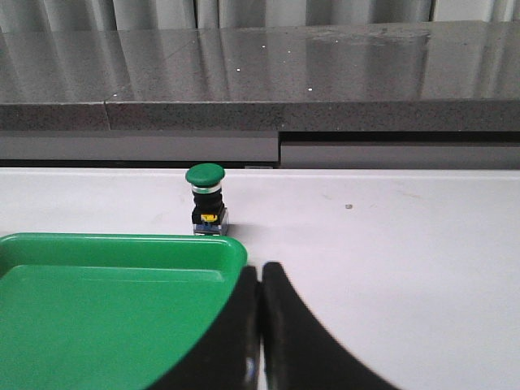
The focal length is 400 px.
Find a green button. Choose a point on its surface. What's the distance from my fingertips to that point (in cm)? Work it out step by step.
Where the fingertips would meet: pixel (267, 295), depth ≈ 11.7 cm
Green button: pixel (203, 175), depth ≈ 38.2 cm
Forward = object depth - fingertip depth = 38.2 - 11.7 = 26.5 cm
Right of the fingertips ≈ -5.5 cm
Down from the fingertips ≈ -4.2 cm
Straight-line distance = sqrt(forward^2 + right^2 + down^2) = sqrt(26.5^2 + (-5.5)^2 + (-4.2)^2) = 27.4 cm
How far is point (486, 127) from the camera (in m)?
0.49
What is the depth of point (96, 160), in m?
0.58
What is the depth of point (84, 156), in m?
0.58
